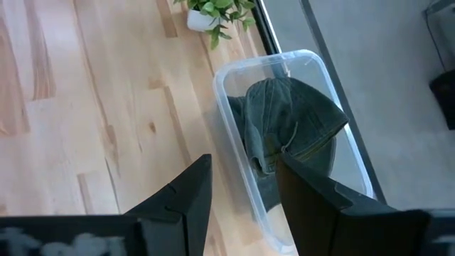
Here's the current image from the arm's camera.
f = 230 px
The left-right offset of the dark grey-green hat located at (291, 113) with respect to the end effector is 9.4cm to the right.
Judging by eye, the dark grey-green hat located at (291, 113) is 37.3cm from the camera.
